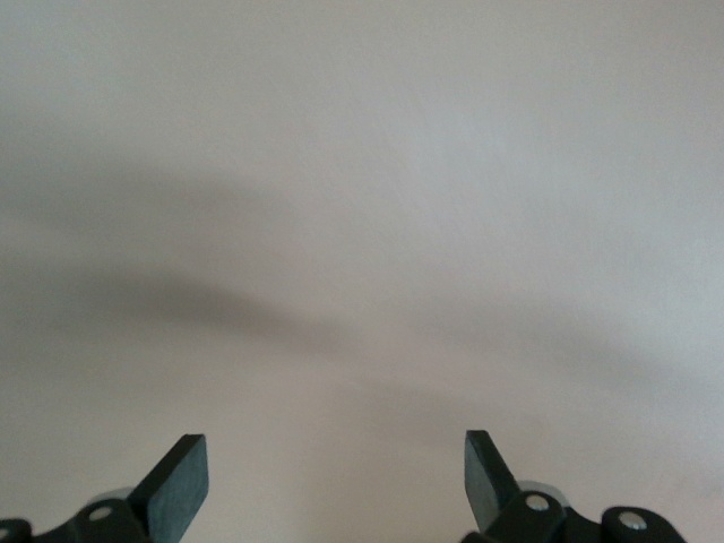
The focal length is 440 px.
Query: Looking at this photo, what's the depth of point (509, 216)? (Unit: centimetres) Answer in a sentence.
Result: From the lens, point (509, 216) is about 31 centimetres away.
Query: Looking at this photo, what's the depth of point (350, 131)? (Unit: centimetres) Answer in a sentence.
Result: From the lens, point (350, 131) is about 28 centimetres away.
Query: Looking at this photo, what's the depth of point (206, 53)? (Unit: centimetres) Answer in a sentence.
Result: From the lens, point (206, 53) is about 25 centimetres away.
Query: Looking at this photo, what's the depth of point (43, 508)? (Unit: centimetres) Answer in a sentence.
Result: From the lens, point (43, 508) is about 30 centimetres away.
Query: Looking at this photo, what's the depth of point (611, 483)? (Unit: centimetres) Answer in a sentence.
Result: From the lens, point (611, 483) is about 40 centimetres away.
